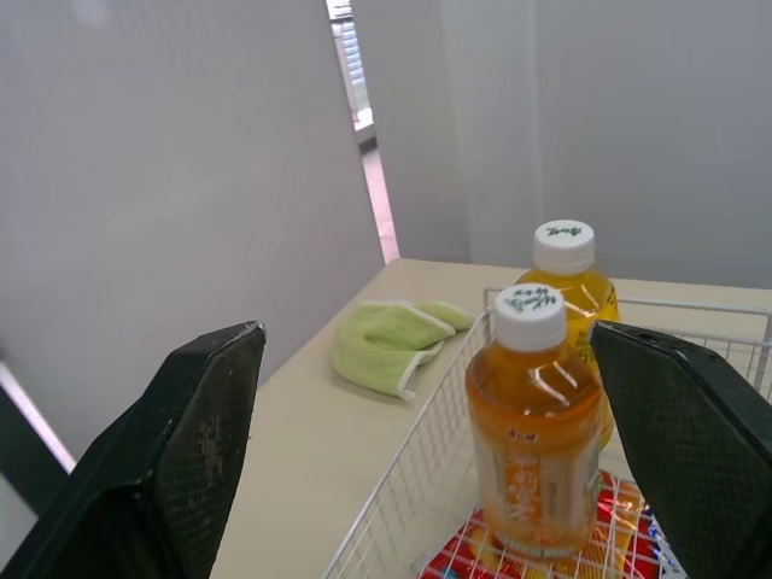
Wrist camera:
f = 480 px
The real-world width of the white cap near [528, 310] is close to 1 in.
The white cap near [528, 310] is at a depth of 8 in.
